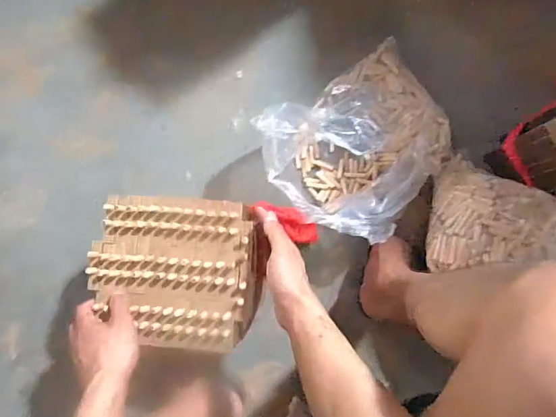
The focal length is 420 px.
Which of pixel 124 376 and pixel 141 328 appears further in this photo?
pixel 141 328

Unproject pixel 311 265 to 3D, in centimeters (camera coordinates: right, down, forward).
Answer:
(5.9, 10.1, 74.5)

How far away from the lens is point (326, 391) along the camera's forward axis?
394 mm

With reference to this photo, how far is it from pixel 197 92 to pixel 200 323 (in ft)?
1.472

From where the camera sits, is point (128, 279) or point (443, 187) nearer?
point (128, 279)

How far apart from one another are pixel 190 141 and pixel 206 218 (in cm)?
27.9

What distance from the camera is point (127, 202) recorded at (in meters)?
0.560

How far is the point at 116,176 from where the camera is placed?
0.789 m

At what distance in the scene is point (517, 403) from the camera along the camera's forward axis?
10.16 inches

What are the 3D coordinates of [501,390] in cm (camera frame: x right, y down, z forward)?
(14.4, 11.8, 27.1)

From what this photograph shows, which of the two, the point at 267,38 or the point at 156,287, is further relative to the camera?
the point at 267,38

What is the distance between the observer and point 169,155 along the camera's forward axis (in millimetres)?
790

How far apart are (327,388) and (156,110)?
0.600 m

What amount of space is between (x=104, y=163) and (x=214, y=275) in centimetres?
38.5

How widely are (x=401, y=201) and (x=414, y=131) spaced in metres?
0.156

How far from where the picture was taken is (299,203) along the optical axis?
60.8 cm

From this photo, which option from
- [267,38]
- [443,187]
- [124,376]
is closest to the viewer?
[124,376]

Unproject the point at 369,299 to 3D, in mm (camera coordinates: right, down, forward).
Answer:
(143, 143, 654)

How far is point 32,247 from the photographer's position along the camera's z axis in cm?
78.7

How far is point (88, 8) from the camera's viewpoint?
802 millimetres

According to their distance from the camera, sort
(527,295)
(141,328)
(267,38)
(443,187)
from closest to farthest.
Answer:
(527,295) → (141,328) → (443,187) → (267,38)

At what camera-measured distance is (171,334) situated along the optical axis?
55.5 centimetres

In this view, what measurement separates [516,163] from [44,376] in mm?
895
